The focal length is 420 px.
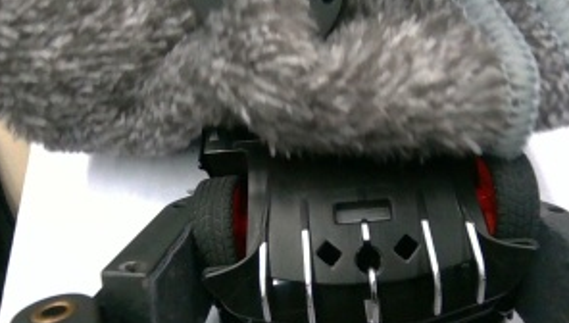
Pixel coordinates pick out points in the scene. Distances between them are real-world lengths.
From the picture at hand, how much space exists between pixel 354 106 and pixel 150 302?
44 mm

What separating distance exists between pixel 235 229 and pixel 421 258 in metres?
0.035

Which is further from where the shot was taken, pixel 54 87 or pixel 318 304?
pixel 54 87

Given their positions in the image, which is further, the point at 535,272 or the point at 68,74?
the point at 68,74

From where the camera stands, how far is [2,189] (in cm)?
25.5

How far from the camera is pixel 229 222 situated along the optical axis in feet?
0.259

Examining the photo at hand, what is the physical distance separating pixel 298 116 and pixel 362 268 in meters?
0.028

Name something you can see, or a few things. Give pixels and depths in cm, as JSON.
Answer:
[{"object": "black toy car", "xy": [364, 247], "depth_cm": 7.2}]

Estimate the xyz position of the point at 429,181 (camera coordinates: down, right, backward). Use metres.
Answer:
(0.004, 0.027, -0.075)

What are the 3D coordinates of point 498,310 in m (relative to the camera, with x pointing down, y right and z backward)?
(0.029, 0.042, -0.078)

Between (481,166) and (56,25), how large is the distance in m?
0.091

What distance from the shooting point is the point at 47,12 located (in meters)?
0.092

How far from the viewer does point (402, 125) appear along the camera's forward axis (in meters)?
0.068

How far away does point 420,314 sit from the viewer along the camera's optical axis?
0.070 m

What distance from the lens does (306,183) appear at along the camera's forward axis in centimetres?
7.8

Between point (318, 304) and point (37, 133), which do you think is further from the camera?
point (37, 133)

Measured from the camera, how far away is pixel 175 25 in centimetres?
8.4

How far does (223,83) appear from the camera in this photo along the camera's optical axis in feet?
0.245
